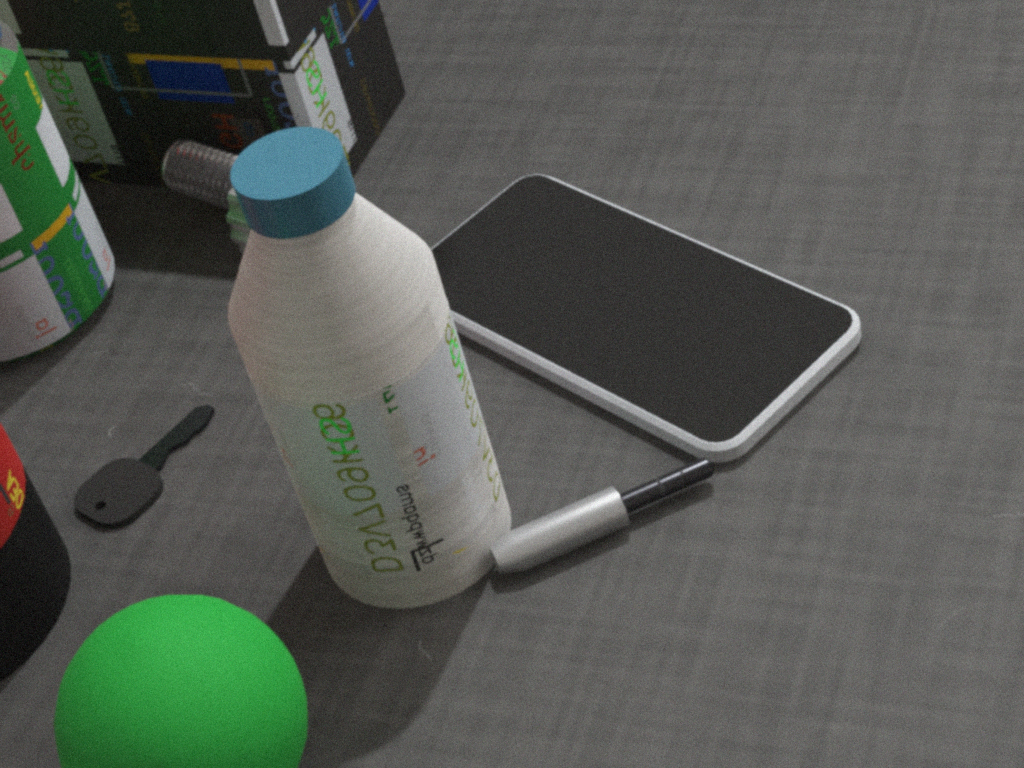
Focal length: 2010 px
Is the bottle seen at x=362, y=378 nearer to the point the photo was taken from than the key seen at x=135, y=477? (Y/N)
Y.
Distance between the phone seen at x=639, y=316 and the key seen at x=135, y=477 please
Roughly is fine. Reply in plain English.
The Euclidean distance from the phone seen at x=639, y=316 to the key seen at x=135, y=477 measures 0.17 m.
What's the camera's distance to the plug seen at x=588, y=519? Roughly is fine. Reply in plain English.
The camera depth at the plug seen at x=588, y=519 is 0.59 m.
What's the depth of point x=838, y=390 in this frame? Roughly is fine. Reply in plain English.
Point x=838, y=390 lies at roughly 0.62 m from the camera.
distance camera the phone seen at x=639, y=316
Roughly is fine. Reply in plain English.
From the viewpoint of this photo, the phone seen at x=639, y=316 is 0.65 m away.
